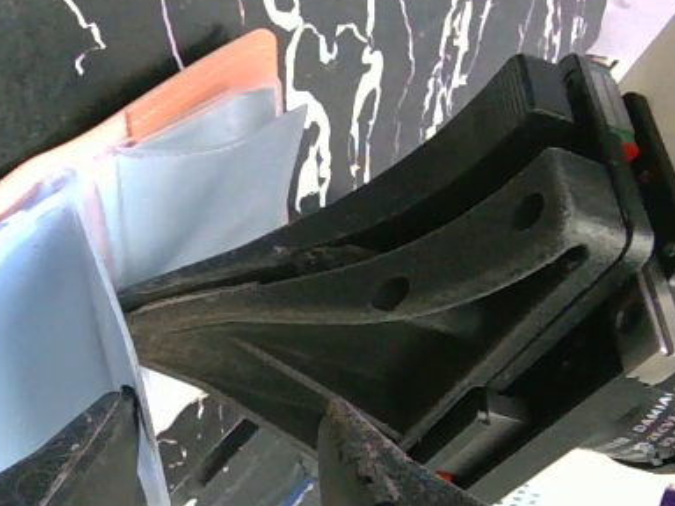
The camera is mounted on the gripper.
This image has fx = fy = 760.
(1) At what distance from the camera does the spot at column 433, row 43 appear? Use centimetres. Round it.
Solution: 34
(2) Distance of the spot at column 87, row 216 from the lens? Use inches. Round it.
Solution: 7
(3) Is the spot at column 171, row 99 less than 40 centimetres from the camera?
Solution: Yes.
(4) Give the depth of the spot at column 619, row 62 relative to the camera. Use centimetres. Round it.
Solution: 65
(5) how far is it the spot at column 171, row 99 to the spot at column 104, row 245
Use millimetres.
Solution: 41
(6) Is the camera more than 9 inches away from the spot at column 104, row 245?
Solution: No.
